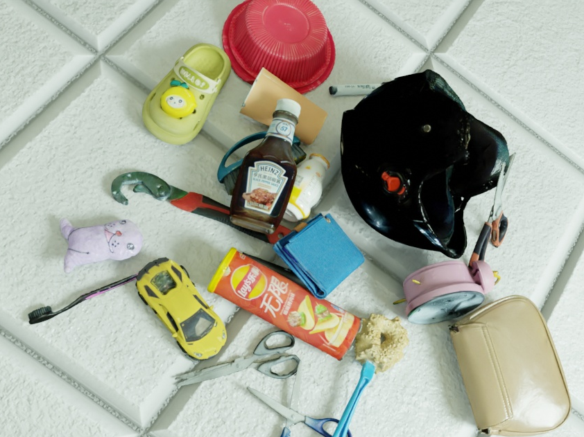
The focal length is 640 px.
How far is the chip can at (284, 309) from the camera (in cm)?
89.9
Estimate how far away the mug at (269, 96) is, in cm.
99.1
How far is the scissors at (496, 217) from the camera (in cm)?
97.3
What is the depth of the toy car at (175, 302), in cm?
87.3
